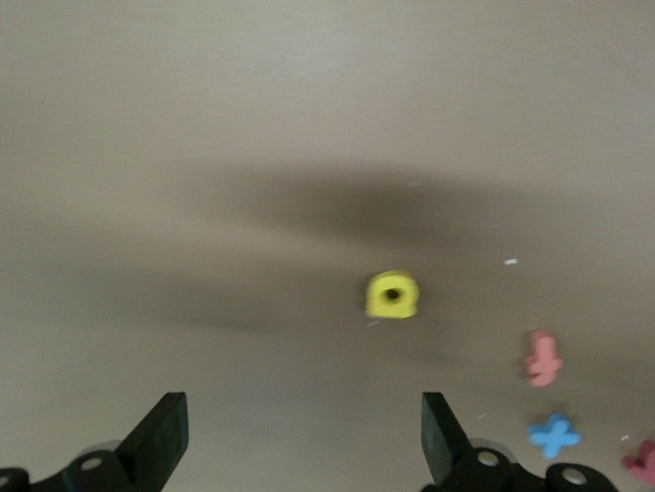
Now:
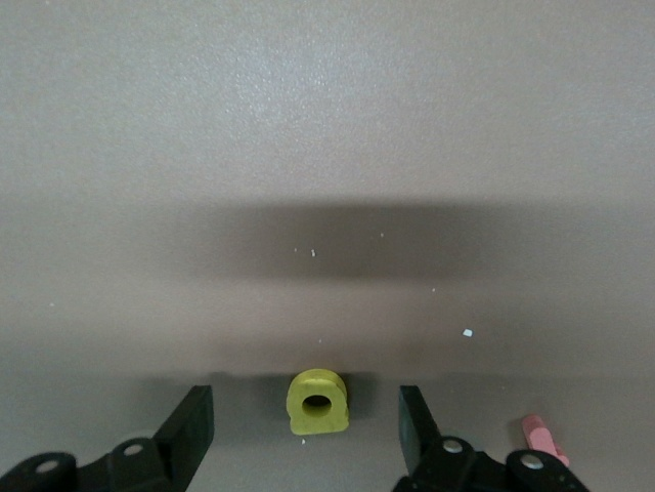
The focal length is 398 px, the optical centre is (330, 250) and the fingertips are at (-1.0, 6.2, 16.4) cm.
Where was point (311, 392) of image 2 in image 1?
[391, 286]
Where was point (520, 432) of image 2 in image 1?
[530, 340]
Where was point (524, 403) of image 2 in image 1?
[538, 319]
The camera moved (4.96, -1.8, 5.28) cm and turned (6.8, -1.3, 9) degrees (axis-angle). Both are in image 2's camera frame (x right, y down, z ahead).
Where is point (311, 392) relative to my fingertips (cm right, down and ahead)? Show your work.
In image 1: (391, 286)
Lens distortion: small
Corrected for the turn = (391, 286) rotated by (-6.8, 1.3, -9) degrees = (410, 323)
Shift in x = 410 - 311 = 99 px
Pixels from centre = 410 - 330 = 80 px
Depth = (focal length * move right - pixels from centre * move ahead) / shift = (398 * 4.96 - 80 * 5.28) / 99 = (1974.08 - 422.4) / 99 = 1551.68 / 99 = 15.7 cm
Right of the camera = (x - centre x) * depth / focal length = (311 - 330) * 15.7 / 398 = -0.7 cm
Down from the camera = (y - centre y) * depth / focal length = (392 - 250) * 15.7 / 398 = 5.6 cm
From the fingertips = (right, down, depth) - fingertips = (-0.7, 5.6, 15.7) - (-1.0, 6.2, 16.4) = (0.3, -0.6, -0.7) cm
Between the fingers? yes
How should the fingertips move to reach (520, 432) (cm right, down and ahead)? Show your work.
In image 1: (530, 340)
Lens distortion: small
Corrected for the turn = (530, 340) rotated by (-6.8, 1.3, -9) degrees = (564, 357)
Shift in y = 357 - 432 = -75 px
Pixels from centre = 357 - 250 = 107 px
Depth = (focal length * move down - pixels from centre * move ahead) / shift = (398 * (-1.8) - 107 * 5.28) / (-75) = (-716.4 - 564.96) / (-75) = -1281.36 / (-75) = 17.1 cm
Right of the camera = (x - centre x) * depth / focal length = (520 - 330) * 17.1 / 398 = 8.2 cm
Down from the camera = (y - centre y) * depth / focal length = (432 - 250) * 17.1 / 398 = 7.8 cm
From the fingertips = (right, down, depth) - fingertips = (8.2, 7.8, 17.1) - (-1.0, 6.2, 16.4) = (9.2, 1.6, 0.7) cm
Between the fingers? no
